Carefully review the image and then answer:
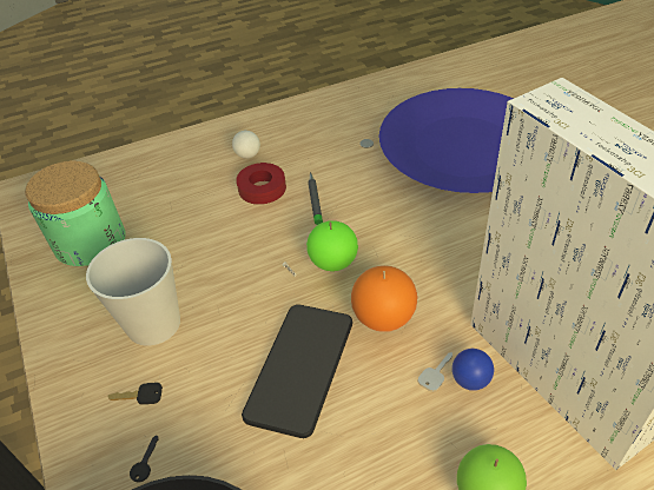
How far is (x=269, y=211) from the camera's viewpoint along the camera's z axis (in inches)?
33.91

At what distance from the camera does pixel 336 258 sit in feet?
2.43

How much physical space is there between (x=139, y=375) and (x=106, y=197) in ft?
0.74

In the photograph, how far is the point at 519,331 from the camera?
623mm

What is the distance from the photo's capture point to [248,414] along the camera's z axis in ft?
2.10

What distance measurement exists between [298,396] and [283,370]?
0.04 meters

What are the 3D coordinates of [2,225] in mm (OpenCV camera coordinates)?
(-428, -25, 874)

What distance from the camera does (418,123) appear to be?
3.183ft

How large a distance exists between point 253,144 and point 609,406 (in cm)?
59.0

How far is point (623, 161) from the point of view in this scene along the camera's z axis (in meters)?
0.44

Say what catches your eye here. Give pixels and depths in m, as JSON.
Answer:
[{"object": "key", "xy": [143, 465], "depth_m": 0.613}, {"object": "ball", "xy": [245, 144], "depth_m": 0.916}, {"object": "cup", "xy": [133, 276], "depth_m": 0.725}]

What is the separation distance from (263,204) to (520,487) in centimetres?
49.9

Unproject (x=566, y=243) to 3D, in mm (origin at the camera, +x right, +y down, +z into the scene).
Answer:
(194, -2, 507)

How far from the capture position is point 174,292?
2.288ft

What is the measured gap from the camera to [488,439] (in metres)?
0.61
